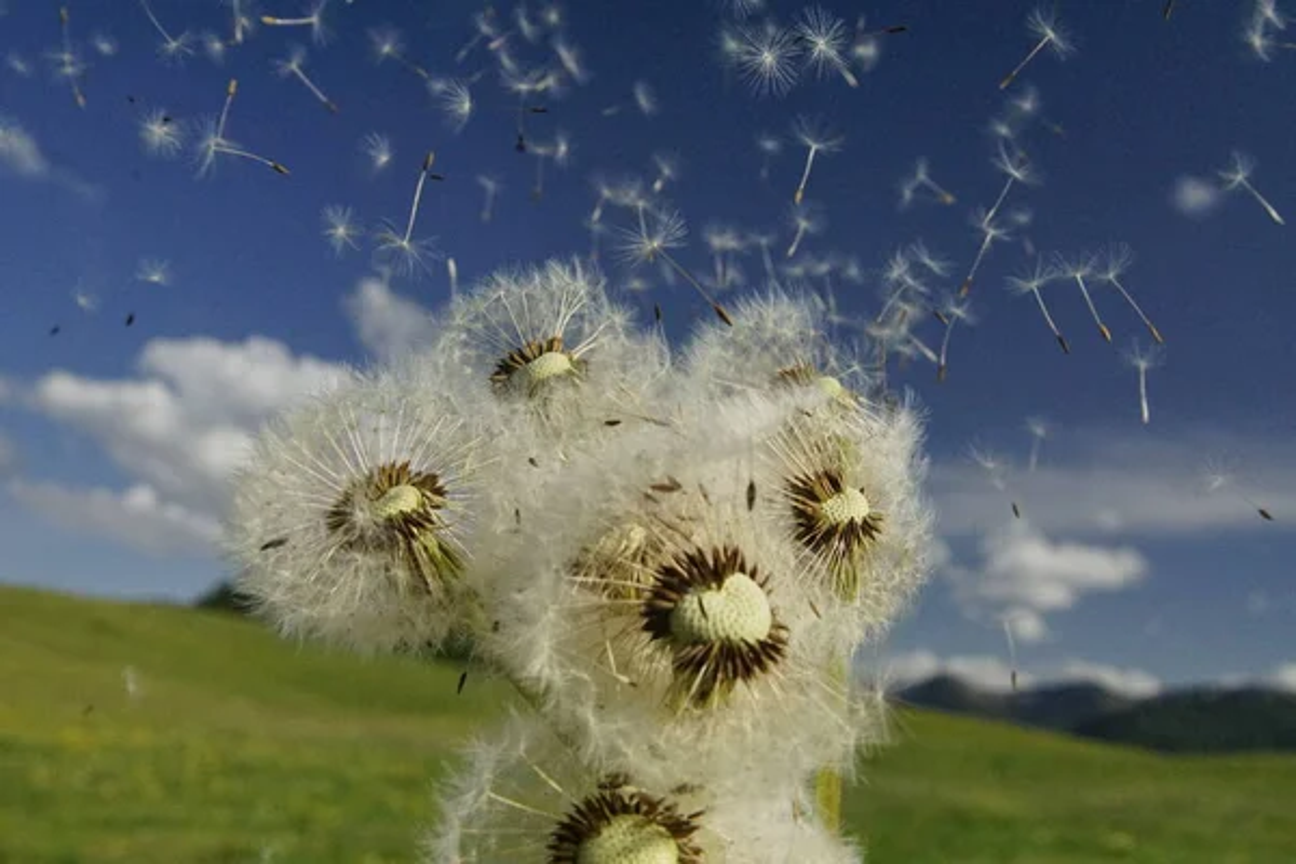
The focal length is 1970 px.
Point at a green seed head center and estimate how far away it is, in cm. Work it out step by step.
Location: (722, 614)
Endpoints: (670, 623), (767, 605)
Apparent size = √((767 - 670)² + (623 - 605)²) = 99 px
Physical size ≈ 1.3 cm
Distance = focal length × physical size / apparent size = 1970 × 1.3 / 99 = 25.9 cm
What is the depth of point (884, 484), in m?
0.300
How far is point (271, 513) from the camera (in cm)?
31.5
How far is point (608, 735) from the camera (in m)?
0.254
